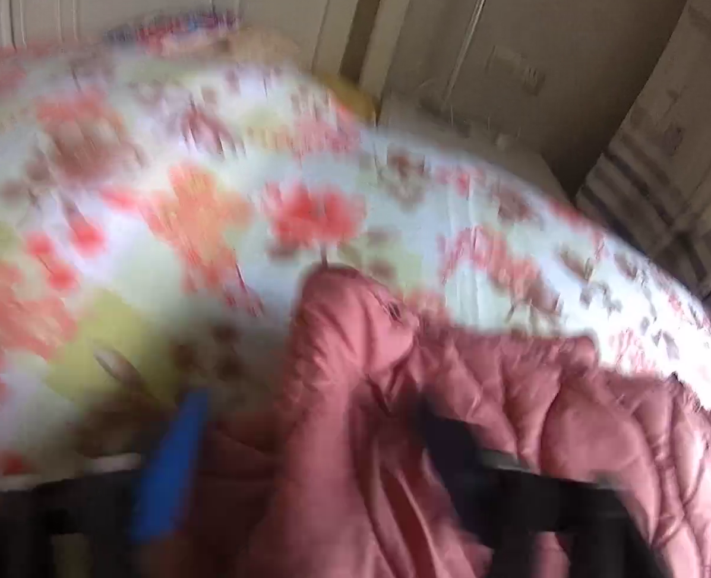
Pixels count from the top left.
**Relative to the camera, is the spot at pixel (168, 272) farther off than the spot at pixel (322, 160)? Return a boolean.**
False

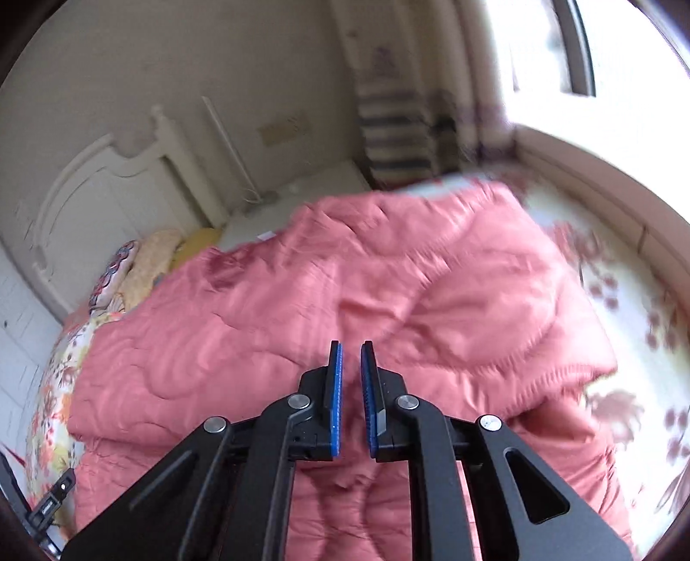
**Relative to the camera, is the spot at pixel (402, 187) farther off than the spot at pixel (422, 451)? Return a boolean.**
True

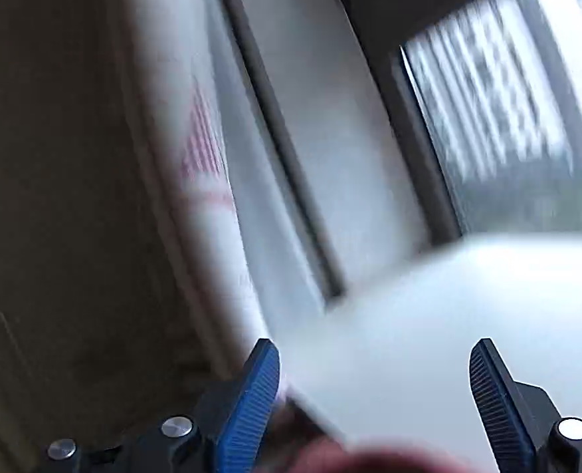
**Relative to the camera, is the spot at pixel (151, 403) farther off than the spot at pixel (485, 370)? Return a boolean.**
True

